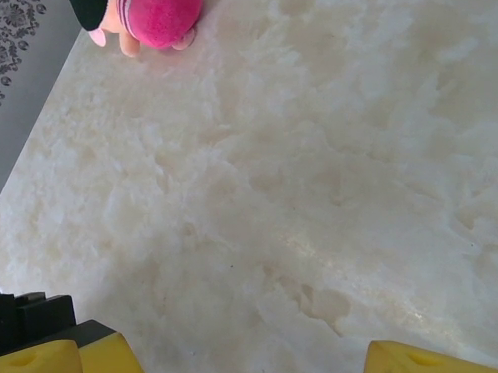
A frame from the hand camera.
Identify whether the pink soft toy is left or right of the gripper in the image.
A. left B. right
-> A. left
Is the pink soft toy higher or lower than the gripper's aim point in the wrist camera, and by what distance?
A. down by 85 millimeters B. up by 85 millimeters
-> B. up by 85 millimeters
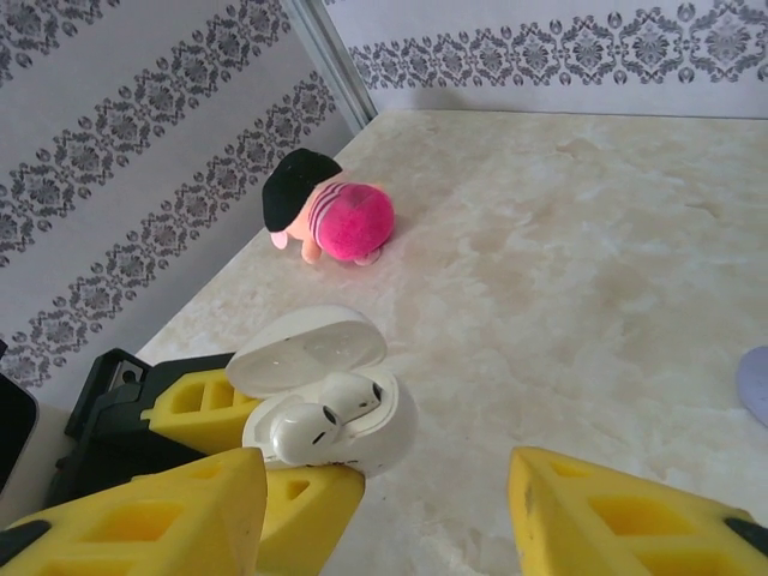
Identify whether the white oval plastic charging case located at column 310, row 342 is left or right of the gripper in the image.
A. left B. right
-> A. left
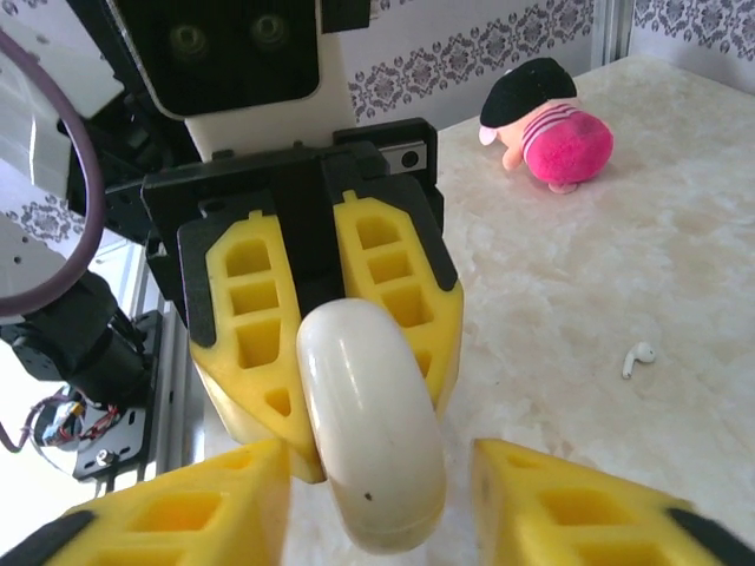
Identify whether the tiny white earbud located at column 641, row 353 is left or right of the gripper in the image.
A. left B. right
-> B. right
